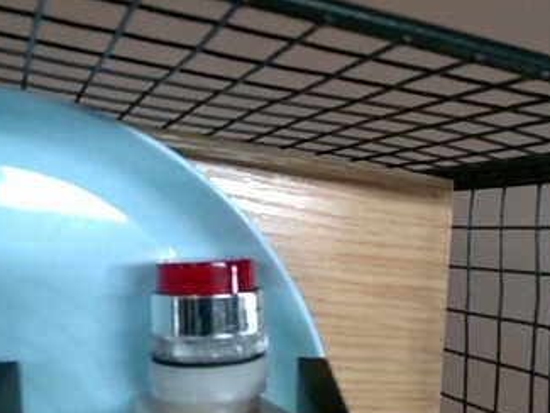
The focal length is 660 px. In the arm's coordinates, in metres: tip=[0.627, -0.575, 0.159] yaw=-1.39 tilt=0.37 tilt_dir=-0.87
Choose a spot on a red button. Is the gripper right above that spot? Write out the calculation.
Red button: pixel (207, 378)
Going straight down, the gripper lands at: (160, 389)
Error right in the image ≈ 0.003 m
Error up in the image ≈ 0.009 m
Image right, in the arm's axes = (cos(yaw), sin(yaw)) = (cos(-1.39), sin(-1.39)) = (0.180, -0.984)
Image up, in the arm's axes = (-sin(yaw), cos(yaw)) = (0.984, 0.180)
Move = error right × image right + error up × image up = 0.003 × (0.180, -0.984) + 0.009 × (0.984, 0.180) = (0.009, -0.001) m
Goal = tip + move = (0.627, -0.575) + (0.009, -0.001) = (0.636, -0.576) m
Length of the move = √(0.009² + (-0.001)²) = 0.009 m
Lined up (within 0.02 m)? 0.009 < 0.02, so yes
